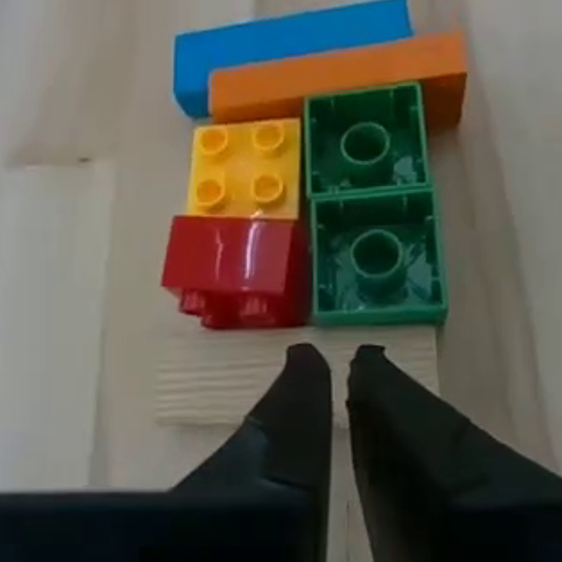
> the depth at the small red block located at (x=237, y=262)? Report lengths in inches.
5.6 inches
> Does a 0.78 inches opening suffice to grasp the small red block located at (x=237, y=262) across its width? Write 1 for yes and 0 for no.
0
